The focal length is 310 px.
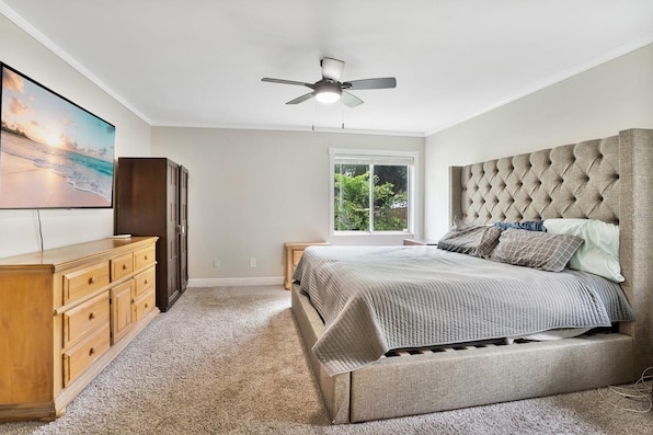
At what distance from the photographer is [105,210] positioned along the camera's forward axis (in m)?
3.05

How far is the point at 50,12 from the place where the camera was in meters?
1.87

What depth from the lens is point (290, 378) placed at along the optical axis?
2.08 meters

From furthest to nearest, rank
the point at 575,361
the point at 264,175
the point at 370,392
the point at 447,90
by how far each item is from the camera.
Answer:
the point at 264,175, the point at 447,90, the point at 575,361, the point at 370,392

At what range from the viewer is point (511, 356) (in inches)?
72.9

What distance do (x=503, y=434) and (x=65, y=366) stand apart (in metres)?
2.39

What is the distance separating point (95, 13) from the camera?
6.18 feet

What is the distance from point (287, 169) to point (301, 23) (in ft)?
8.88

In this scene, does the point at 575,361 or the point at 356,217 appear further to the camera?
the point at 356,217

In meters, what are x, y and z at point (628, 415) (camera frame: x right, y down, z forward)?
(1.67, 1.10, 1.79)

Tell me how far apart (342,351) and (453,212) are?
2.98 meters

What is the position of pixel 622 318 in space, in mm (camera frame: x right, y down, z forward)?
(1916, 652, 2079)

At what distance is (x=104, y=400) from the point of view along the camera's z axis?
1827 millimetres

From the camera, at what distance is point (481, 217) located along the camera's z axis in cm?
368

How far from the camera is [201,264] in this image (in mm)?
4419

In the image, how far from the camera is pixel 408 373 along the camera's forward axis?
169 centimetres

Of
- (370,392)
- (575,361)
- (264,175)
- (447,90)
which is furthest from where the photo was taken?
(264,175)

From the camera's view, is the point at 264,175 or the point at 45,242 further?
the point at 264,175

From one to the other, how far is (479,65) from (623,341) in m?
2.24

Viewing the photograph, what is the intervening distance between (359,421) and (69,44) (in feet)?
10.5

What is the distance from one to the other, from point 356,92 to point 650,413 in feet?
10.5

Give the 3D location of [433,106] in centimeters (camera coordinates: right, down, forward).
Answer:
(126, -131, 370)

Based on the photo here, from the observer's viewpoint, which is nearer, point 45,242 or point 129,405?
point 129,405
